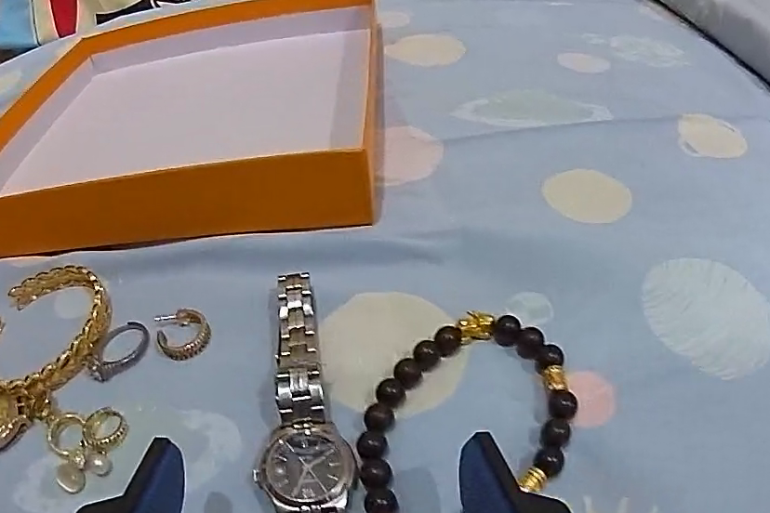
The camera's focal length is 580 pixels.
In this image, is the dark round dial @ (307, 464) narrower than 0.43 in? no
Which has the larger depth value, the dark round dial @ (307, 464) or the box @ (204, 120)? the box
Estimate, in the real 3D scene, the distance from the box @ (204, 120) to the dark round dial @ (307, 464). 206 mm
